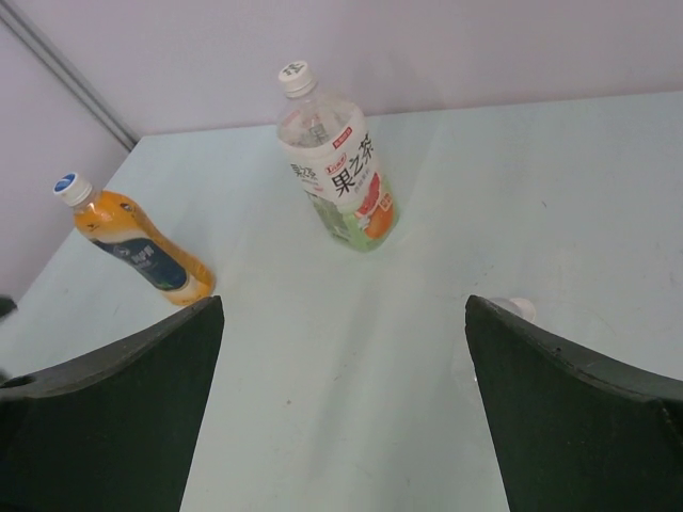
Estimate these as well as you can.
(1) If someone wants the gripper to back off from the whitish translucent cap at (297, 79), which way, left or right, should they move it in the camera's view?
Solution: right
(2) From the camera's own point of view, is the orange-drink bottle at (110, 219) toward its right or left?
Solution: left
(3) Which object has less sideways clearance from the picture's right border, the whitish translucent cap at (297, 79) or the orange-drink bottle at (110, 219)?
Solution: the whitish translucent cap
